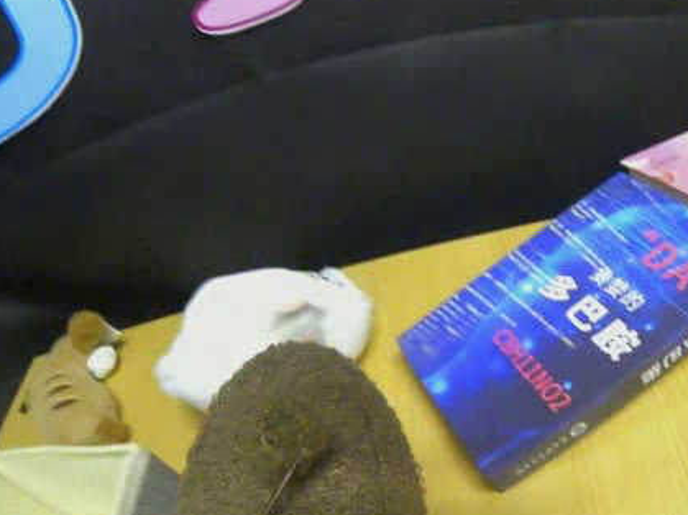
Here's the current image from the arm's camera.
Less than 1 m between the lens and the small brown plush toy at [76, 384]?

yes

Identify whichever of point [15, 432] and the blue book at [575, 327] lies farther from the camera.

point [15, 432]

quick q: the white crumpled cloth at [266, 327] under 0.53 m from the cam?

yes

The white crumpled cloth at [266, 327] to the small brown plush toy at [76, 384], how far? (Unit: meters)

0.318 m

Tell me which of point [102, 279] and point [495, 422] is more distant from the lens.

point [102, 279]

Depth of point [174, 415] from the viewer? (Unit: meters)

0.523 m

